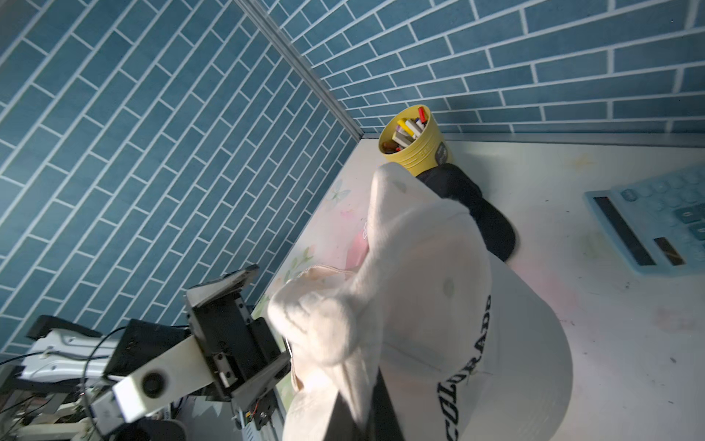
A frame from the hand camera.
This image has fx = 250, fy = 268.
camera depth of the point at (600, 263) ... 33.1 cm
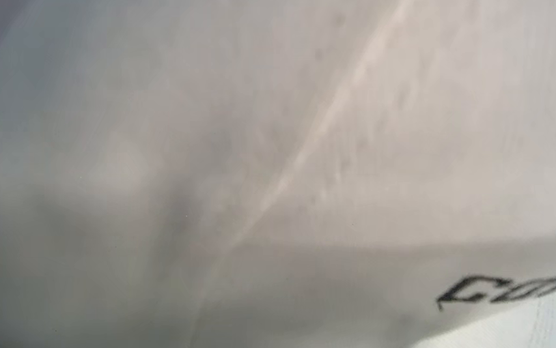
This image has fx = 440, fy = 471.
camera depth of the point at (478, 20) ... 4.7 cm
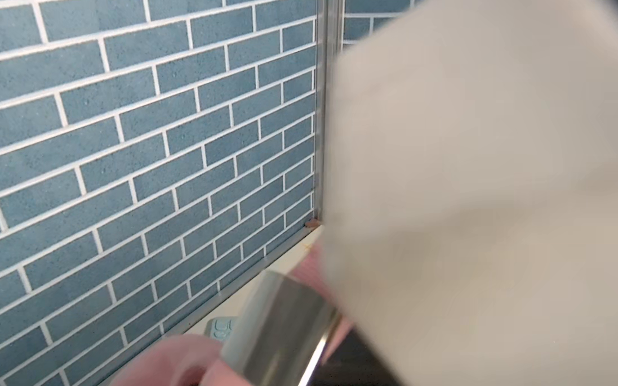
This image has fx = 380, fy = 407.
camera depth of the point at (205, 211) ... 60.0 cm
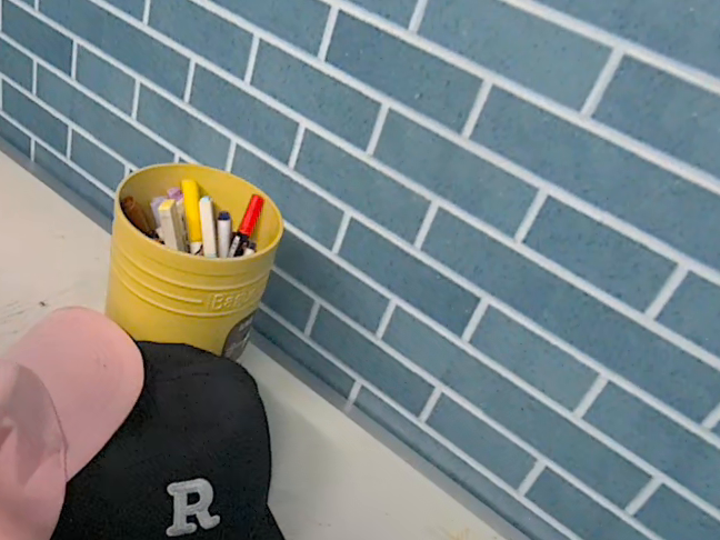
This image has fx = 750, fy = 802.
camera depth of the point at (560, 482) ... 61.5 cm
